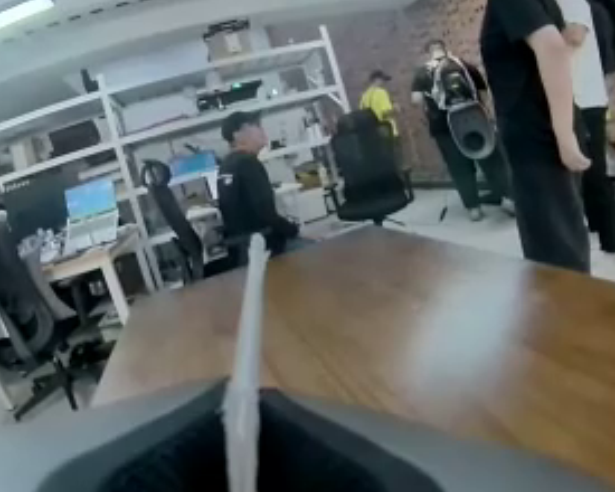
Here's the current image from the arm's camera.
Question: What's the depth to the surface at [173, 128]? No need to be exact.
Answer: approximately 2.4 m

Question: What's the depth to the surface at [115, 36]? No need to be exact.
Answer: approximately 2.5 m

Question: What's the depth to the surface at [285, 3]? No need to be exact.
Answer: approximately 3.0 m

